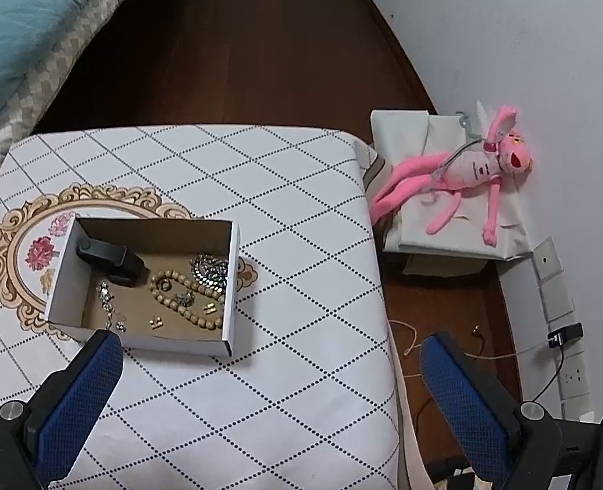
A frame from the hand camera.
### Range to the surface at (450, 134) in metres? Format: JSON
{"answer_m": 0.881}

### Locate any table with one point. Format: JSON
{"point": [273, 417]}

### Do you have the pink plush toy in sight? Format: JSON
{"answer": true}

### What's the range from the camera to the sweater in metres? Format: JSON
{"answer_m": null}

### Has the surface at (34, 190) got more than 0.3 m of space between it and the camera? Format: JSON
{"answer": true}

